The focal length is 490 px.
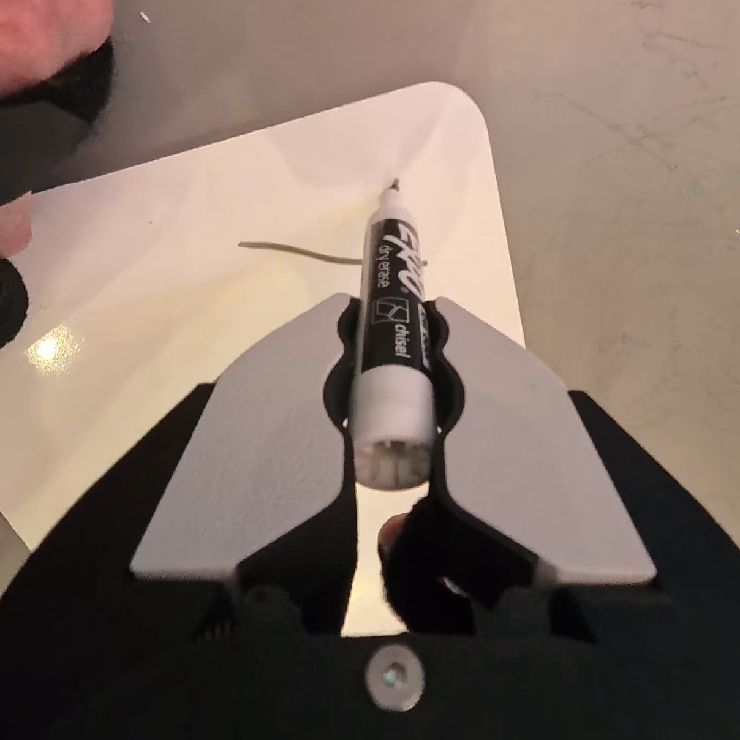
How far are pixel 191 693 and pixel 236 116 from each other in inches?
6.45

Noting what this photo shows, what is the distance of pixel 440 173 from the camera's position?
0.581 feet

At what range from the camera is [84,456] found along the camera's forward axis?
21.0 cm

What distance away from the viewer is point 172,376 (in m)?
0.200

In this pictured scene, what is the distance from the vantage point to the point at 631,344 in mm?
220

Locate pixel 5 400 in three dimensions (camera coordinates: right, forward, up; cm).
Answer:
(-13.6, 19.6, -0.9)

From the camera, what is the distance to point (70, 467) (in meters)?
0.211

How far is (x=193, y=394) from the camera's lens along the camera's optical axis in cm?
9.4

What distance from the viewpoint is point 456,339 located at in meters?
0.108

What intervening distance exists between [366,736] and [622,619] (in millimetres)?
33

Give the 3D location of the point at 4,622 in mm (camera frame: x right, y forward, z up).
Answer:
(-42, 62, -28)

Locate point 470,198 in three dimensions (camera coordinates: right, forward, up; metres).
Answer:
(0.039, 0.182, 0.067)

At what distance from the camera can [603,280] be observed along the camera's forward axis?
20.5cm

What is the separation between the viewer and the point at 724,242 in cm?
20.4
